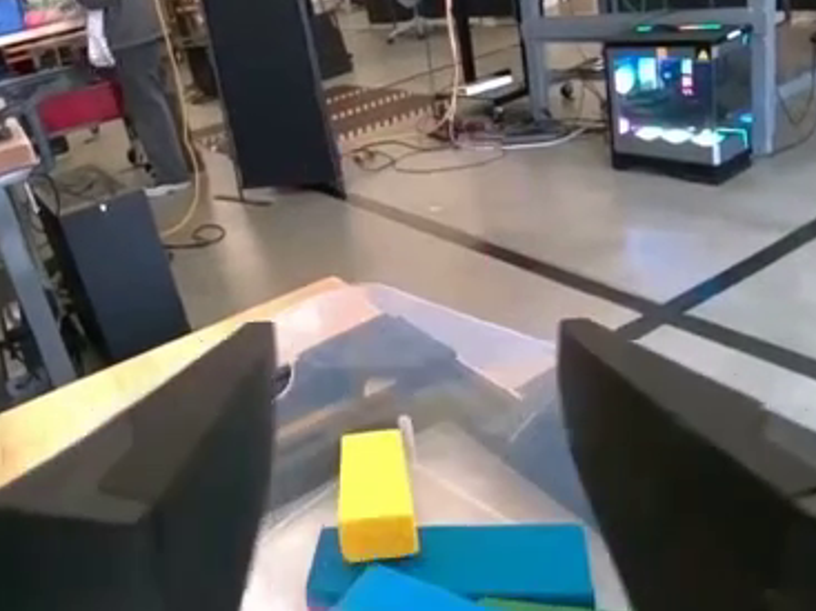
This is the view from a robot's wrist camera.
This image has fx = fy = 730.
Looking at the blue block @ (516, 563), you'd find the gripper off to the left in this shot.
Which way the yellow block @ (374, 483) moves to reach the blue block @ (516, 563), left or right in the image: right.
